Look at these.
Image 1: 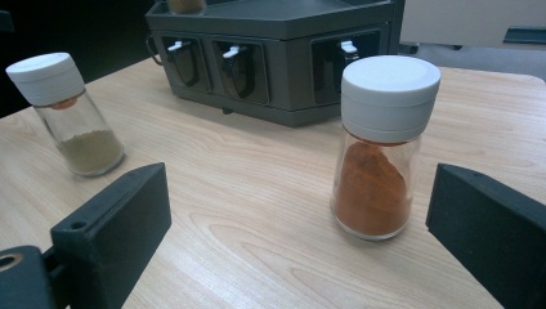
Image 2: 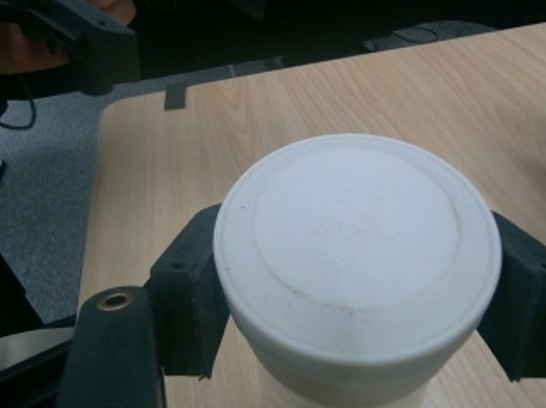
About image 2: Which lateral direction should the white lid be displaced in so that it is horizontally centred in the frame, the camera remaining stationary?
left

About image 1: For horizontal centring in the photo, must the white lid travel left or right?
right

